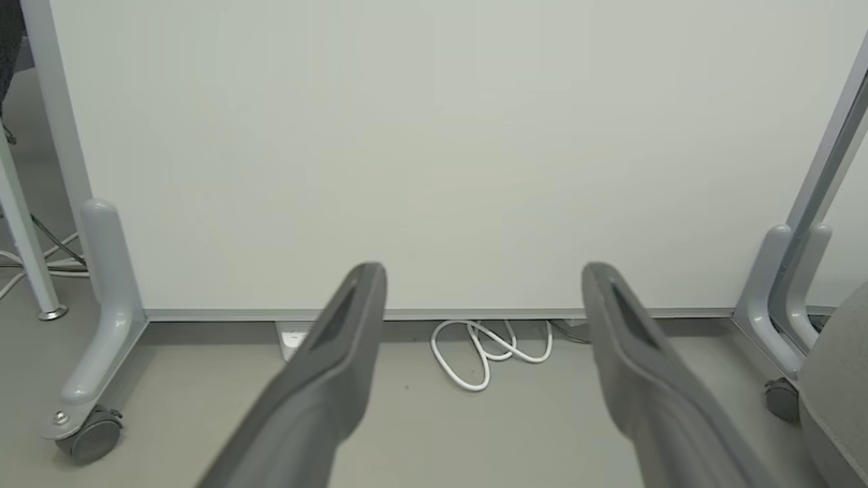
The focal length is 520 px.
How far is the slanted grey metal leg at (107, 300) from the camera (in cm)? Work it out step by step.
Actual span ≈ 23.4 cm
Edges: (86, 423), (121, 224)
Span in pixels = √((121 − 86)² + (423 − 224)²) = 202 px
Depth = focal length × actual span / span in pixels = 520 × 23.4 / 202 = 60.2 cm
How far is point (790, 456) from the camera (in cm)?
71.1
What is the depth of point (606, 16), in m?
0.597
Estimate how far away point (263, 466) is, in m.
0.064
